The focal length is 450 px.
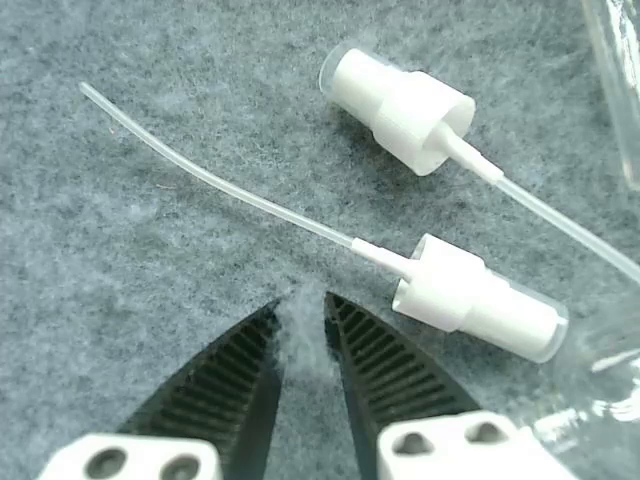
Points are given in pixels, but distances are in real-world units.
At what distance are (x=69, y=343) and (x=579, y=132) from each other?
17.0 cm

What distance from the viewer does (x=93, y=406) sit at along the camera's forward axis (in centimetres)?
13.9

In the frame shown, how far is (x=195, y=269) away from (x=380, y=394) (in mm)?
76

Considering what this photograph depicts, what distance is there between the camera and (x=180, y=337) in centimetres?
14.0

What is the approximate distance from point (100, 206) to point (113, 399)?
2.37 inches

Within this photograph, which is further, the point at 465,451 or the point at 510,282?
the point at 510,282

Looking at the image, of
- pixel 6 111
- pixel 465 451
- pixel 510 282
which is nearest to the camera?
pixel 465 451

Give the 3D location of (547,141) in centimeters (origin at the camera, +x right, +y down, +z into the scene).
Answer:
(6.9, -3.0, 13.8)

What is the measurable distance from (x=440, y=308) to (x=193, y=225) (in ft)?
0.258

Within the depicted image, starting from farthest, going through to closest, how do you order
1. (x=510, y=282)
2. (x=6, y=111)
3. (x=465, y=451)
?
(x=6, y=111) → (x=510, y=282) → (x=465, y=451)

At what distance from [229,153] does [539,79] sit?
99mm

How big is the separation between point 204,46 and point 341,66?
4.8cm

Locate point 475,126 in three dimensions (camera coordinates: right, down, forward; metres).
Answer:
(0.048, -0.035, 0.140)

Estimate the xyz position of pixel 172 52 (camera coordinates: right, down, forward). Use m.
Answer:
(-0.048, -0.061, 0.148)

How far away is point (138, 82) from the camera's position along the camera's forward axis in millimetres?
147

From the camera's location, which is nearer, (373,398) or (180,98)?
(373,398)

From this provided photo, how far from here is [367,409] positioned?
0.282ft

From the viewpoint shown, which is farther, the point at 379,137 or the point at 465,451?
the point at 379,137

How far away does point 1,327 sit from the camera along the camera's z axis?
14.3 centimetres

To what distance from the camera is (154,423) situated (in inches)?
3.22

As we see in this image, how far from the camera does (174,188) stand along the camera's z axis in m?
0.144

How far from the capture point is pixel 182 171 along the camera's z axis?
144 millimetres

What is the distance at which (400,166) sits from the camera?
0.460 ft
